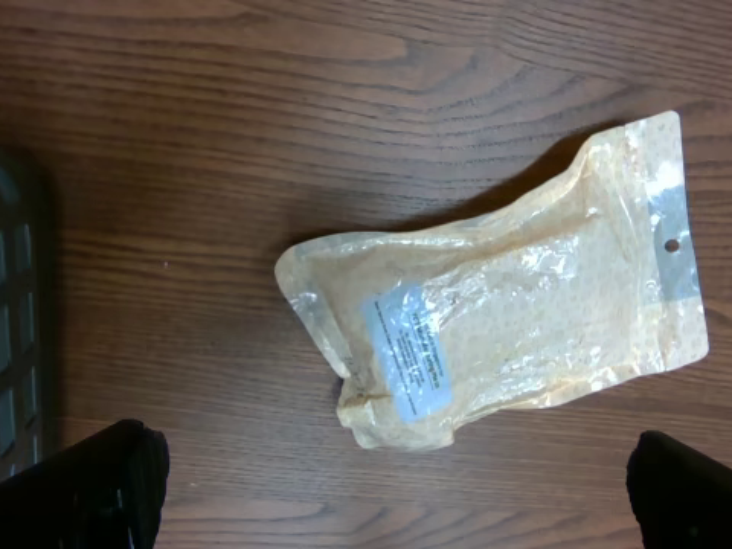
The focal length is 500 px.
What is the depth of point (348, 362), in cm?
27.8
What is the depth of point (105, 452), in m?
0.08
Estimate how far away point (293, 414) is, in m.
0.30
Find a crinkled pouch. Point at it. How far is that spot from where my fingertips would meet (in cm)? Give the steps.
Where the fingertips would meet: at (386, 450), depth ≈ 9.5 cm
Crinkled pouch: at (514, 307), depth ≈ 26.9 cm
Forward = object depth - fingertip depth = 26.9 - 9.5 = 17.4 cm
Right of the fingertips ≈ 6.8 cm
Down from the fingertips ≈ -1.6 cm
Straight-line distance = sqrt(forward^2 + right^2 + down^2) = sqrt(17.4^2 + 6.8^2 + (-1.6)^2) = 18.7 cm
